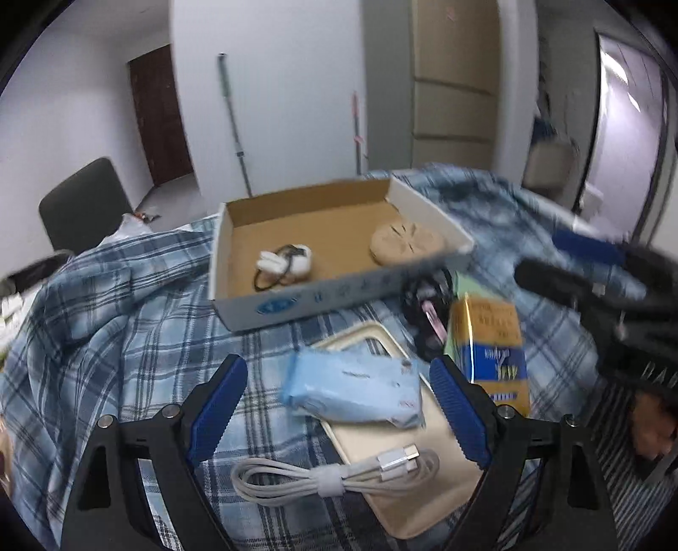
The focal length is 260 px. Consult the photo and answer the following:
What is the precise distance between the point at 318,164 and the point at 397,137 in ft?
1.563

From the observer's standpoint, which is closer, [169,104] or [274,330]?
[274,330]

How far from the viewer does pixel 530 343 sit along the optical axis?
180 mm

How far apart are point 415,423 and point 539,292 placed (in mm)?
98

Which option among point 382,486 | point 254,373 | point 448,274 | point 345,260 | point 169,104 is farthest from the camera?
point 169,104

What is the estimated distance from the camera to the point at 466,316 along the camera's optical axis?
6.06 inches

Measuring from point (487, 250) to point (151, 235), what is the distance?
41.0 cm

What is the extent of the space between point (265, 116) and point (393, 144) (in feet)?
2.116

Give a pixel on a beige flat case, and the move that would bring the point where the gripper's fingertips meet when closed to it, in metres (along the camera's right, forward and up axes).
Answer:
(439, 496), offset (0.060, -0.023, -0.089)

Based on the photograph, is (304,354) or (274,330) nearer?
(304,354)

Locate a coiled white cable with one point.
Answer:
[334, 474]

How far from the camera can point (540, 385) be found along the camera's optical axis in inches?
5.90

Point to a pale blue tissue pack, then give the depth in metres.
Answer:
(356, 387), 0.131 metres

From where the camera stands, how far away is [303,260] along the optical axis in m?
0.229

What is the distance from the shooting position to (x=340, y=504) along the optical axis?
11.1 centimetres

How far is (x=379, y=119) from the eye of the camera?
1.105m

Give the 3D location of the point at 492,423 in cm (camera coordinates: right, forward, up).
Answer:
(4.7, 6.1, -4.2)

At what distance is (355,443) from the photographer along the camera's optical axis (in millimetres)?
139

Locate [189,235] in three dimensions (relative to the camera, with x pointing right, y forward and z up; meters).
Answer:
(-0.185, 0.281, 0.062)

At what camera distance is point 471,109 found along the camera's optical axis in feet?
2.805
